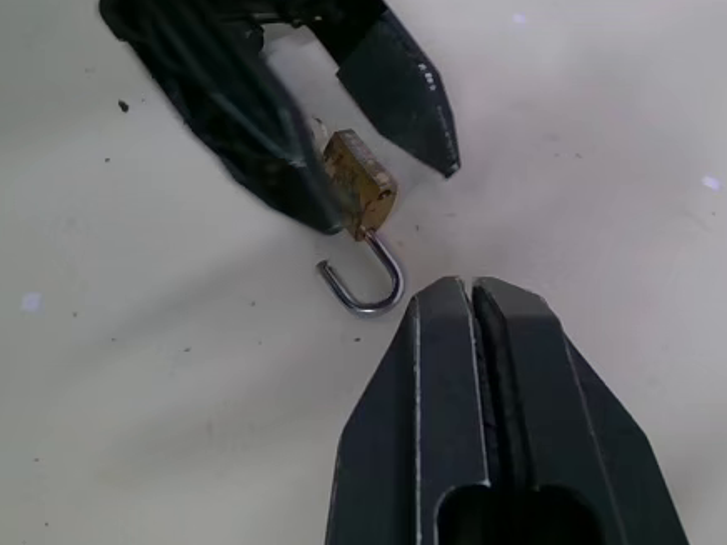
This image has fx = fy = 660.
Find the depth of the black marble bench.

I can't spot any black marble bench.

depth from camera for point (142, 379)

Roughly 16.7 cm.

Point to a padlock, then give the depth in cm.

(359, 187), 18.3 cm

